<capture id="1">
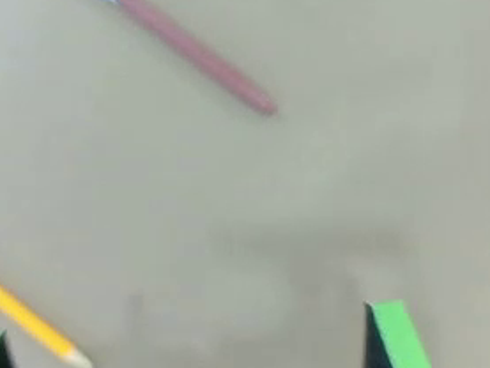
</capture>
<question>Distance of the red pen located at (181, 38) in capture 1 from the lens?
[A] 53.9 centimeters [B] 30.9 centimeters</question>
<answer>B</answer>
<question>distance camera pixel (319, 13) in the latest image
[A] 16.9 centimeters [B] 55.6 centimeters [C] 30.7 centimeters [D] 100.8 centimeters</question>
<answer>C</answer>
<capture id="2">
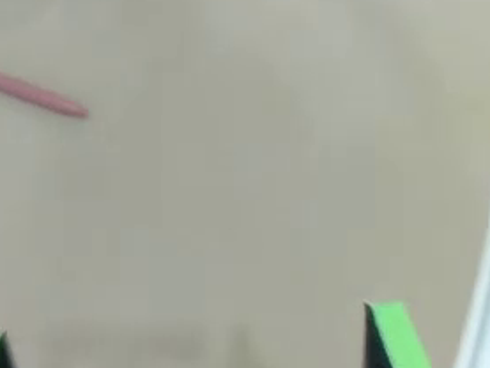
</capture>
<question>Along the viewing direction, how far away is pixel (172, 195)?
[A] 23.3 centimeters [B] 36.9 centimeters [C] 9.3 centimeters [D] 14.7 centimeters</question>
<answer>B</answer>
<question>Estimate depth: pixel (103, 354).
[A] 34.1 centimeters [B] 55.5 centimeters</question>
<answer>A</answer>
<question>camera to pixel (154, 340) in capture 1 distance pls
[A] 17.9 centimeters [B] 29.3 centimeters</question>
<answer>B</answer>
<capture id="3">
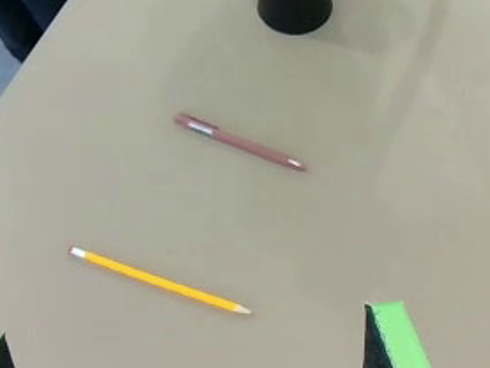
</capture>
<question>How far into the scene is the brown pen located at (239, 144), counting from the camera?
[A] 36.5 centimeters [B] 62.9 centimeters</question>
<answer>B</answer>
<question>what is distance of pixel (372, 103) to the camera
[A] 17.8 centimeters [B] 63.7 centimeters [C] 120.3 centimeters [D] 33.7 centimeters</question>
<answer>B</answer>
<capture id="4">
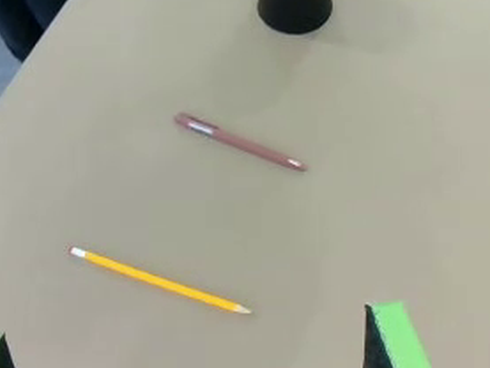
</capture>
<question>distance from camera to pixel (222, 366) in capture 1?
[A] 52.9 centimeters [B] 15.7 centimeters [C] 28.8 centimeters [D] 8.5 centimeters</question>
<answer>C</answer>
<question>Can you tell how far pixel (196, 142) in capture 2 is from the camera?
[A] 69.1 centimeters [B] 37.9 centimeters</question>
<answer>B</answer>
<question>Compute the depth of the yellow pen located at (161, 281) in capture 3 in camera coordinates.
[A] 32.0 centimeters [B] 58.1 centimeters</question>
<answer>B</answer>
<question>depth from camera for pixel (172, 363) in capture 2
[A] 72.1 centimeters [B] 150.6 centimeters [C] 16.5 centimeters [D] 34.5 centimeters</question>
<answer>D</answer>
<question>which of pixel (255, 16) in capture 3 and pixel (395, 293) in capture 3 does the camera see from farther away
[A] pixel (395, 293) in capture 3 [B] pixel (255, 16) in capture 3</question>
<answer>B</answer>
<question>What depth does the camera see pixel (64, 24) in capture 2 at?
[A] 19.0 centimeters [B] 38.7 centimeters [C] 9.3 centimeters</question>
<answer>B</answer>
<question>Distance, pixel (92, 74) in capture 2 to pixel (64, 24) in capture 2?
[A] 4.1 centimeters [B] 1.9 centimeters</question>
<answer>A</answer>
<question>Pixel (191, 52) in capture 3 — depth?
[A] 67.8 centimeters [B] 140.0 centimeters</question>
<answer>A</answer>
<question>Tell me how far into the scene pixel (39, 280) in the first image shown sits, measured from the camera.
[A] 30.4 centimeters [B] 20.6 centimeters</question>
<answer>A</answer>
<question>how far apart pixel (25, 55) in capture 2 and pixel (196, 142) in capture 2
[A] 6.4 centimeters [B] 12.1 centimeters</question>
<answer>B</answer>
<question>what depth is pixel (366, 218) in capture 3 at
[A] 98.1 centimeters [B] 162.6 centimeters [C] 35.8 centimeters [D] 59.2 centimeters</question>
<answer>D</answer>
